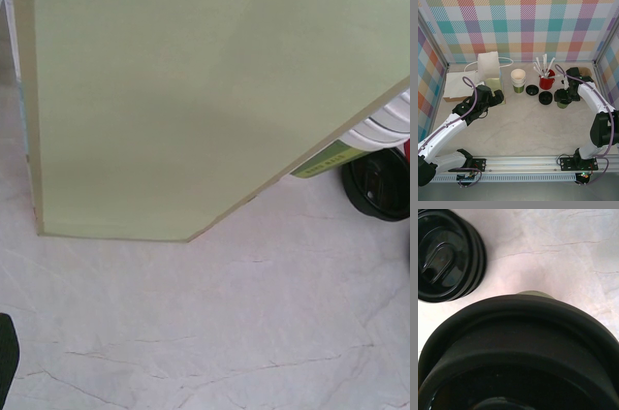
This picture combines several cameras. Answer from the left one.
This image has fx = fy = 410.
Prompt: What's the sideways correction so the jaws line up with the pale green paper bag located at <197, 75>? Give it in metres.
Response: left 0.005m

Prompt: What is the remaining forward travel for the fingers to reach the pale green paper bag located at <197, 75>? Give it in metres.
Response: 0.048m

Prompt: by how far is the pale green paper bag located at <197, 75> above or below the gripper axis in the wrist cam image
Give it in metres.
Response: up 0.048m

